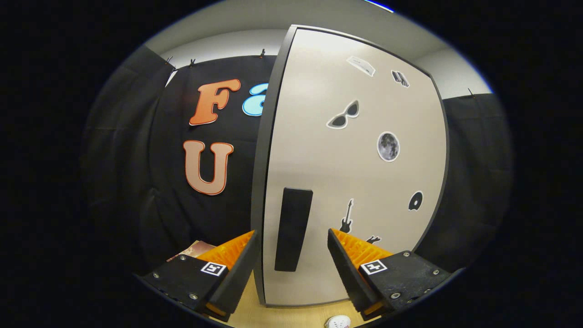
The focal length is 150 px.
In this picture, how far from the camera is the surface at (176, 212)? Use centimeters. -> 67.9 centimeters
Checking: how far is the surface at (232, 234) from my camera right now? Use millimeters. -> 716 millimeters
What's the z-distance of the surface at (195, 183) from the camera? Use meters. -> 0.676 meters
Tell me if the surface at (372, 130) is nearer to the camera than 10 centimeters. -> No
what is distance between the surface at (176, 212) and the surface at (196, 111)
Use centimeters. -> 71.0 centimeters
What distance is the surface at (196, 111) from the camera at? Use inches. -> 24.9 inches
